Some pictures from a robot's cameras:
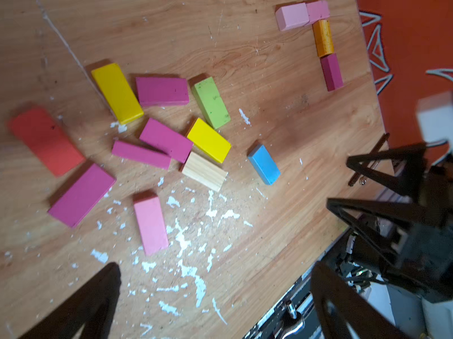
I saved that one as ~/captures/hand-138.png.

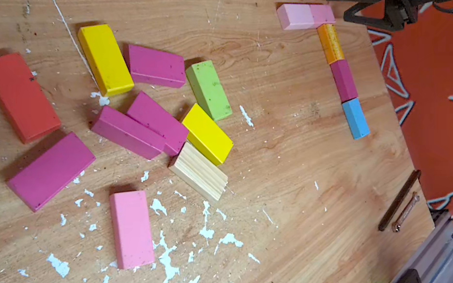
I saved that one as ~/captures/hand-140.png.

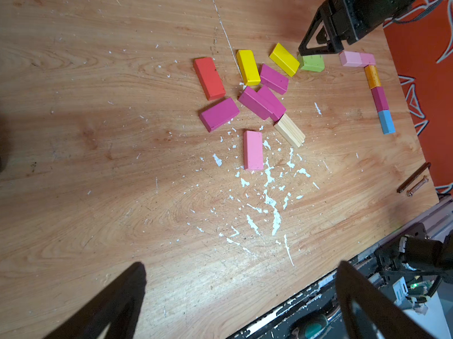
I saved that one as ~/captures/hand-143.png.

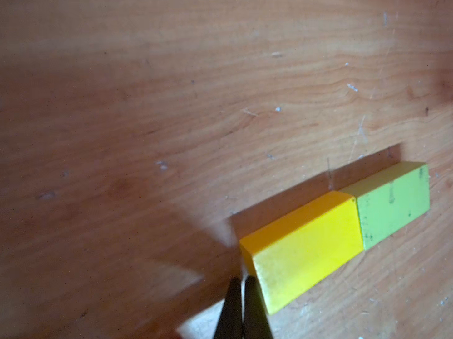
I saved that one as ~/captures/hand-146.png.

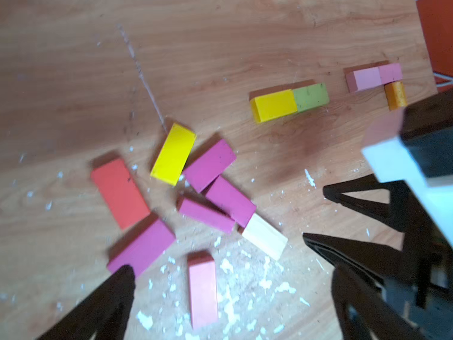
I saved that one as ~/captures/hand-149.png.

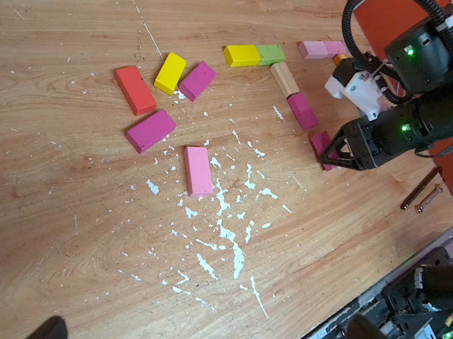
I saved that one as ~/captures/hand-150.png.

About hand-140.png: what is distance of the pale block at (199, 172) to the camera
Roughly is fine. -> 32cm
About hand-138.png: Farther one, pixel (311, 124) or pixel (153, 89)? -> Pixel (311, 124)
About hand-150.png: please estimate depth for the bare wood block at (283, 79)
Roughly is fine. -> 50cm
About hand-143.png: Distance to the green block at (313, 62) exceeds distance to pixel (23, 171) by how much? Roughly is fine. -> 16cm
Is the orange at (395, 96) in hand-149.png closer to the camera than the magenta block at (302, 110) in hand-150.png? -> Yes
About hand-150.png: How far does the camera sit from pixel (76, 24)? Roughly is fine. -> 36cm
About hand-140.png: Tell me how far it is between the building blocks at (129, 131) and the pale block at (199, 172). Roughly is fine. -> 8cm
